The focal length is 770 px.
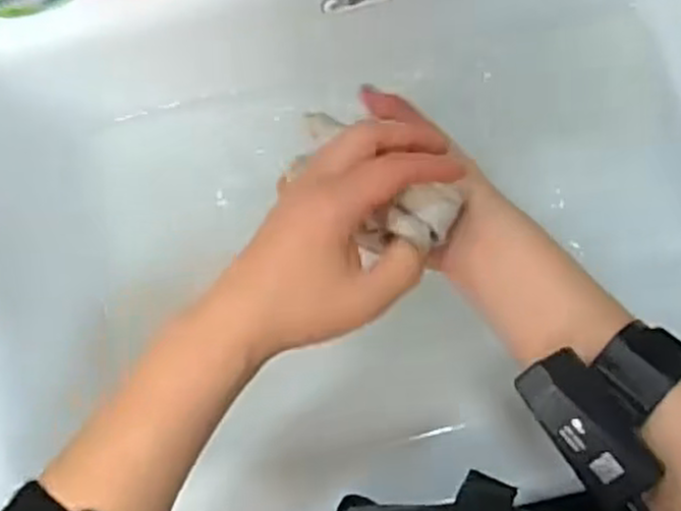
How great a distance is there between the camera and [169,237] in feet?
2.281

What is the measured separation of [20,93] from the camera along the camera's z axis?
582 mm

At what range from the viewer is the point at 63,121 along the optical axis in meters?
0.609

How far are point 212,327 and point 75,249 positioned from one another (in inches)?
13.03

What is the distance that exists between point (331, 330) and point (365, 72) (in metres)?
0.345

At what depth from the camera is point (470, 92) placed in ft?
2.158

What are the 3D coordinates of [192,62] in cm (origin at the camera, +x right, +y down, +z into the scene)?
(-11.9, -16.0, 63.5)

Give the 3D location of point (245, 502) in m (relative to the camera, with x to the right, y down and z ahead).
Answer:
(-0.061, 0.164, 0.532)

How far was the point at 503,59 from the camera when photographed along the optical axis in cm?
64.9

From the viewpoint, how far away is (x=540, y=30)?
0.636 meters

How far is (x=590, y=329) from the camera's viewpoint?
0.393m

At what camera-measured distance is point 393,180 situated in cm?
36.6

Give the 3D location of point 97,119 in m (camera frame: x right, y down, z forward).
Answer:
(-0.192, -0.110, 0.624)

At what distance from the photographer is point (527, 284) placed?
407 mm
